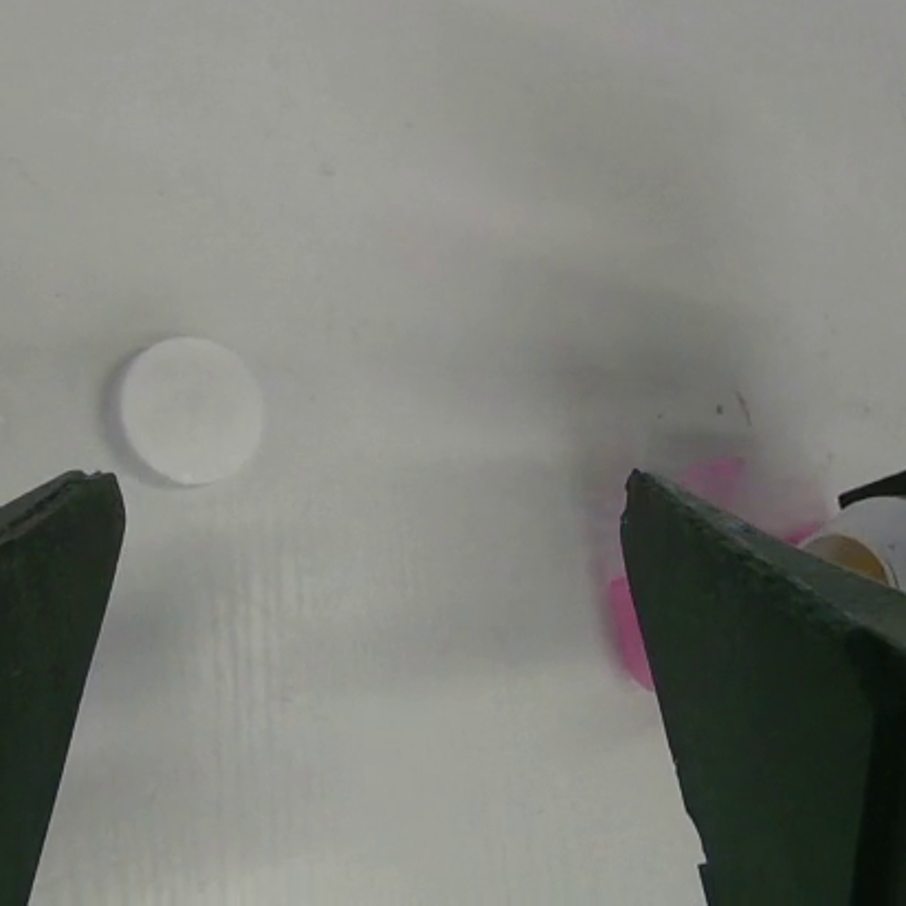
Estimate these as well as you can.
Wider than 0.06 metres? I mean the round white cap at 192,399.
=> No.
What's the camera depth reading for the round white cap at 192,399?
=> Approx. 0.220 metres.
